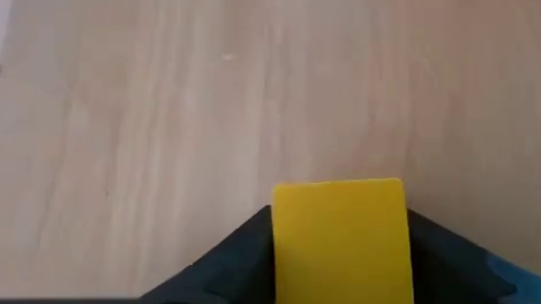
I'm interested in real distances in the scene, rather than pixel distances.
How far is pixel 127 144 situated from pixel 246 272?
0.074m

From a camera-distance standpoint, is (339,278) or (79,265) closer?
(339,278)

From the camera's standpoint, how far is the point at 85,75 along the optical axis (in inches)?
5.15

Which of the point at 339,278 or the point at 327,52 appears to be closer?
the point at 339,278

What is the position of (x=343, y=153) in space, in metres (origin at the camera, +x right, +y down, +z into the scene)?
(0.023, 0.001, 0.115)

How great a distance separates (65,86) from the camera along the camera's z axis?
0.429 ft

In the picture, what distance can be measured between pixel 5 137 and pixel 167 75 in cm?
5.8

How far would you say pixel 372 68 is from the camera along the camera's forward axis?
0.119 m

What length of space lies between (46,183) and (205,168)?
0.172 ft

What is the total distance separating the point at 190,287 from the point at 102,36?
10.4 cm

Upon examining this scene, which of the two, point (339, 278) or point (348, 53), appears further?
point (348, 53)

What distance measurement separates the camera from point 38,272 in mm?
119

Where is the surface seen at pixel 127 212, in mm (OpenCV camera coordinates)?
(-45, 19, 120)

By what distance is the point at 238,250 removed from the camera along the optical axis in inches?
2.99

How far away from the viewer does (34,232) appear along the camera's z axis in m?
0.122

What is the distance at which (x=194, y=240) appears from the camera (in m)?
0.115

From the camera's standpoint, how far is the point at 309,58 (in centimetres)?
12.2
